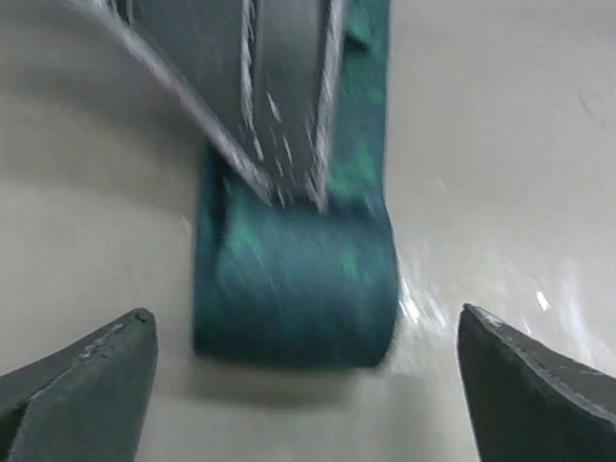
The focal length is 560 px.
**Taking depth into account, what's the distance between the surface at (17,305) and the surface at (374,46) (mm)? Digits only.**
147

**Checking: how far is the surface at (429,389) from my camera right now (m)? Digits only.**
0.169

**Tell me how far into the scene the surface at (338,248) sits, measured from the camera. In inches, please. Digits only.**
5.8

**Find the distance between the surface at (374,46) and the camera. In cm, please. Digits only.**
20.1

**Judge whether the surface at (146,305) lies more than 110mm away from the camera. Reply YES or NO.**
YES

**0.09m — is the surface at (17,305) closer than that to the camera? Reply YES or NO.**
NO

